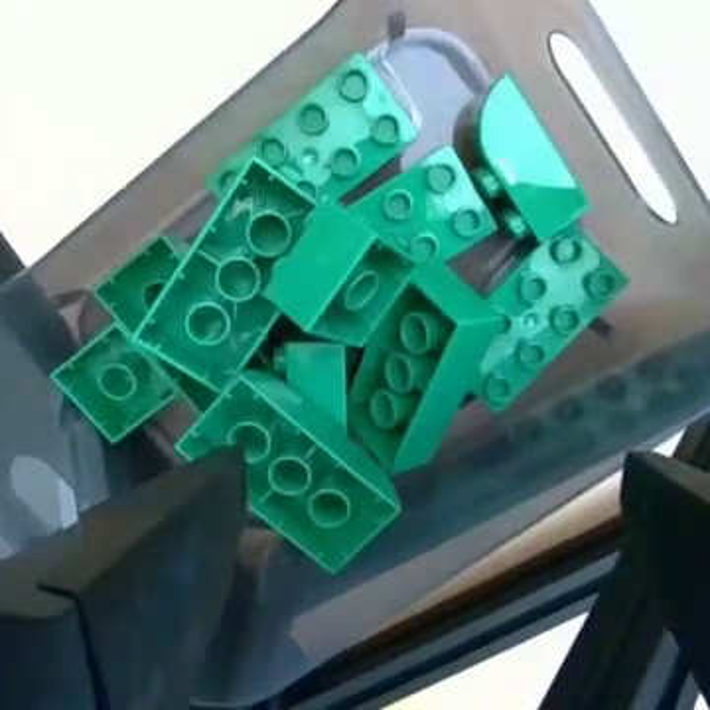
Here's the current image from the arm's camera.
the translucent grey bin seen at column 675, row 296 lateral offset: right by 4 in
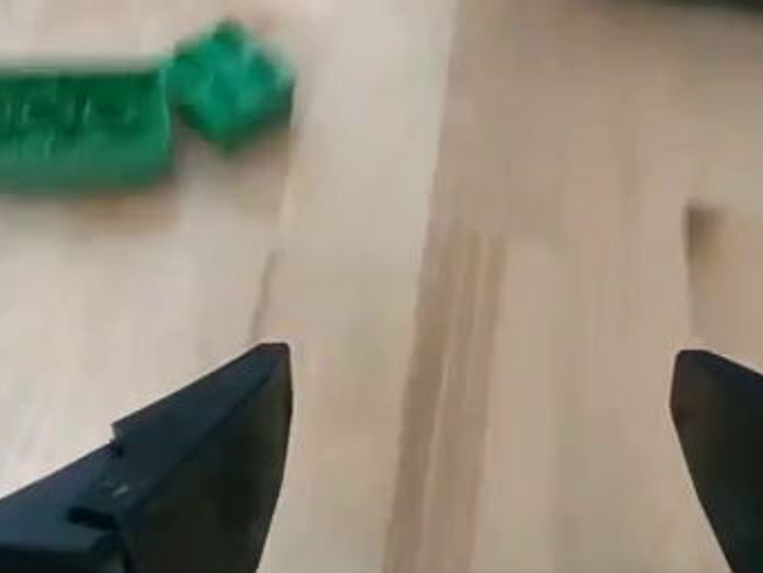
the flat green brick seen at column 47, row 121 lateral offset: left by 5 in
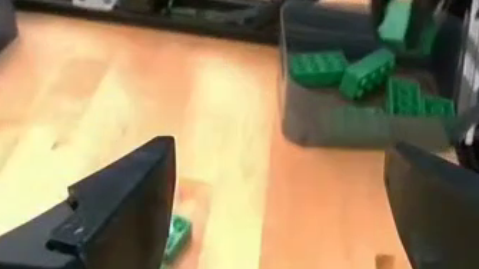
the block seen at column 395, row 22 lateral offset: right by 5 in
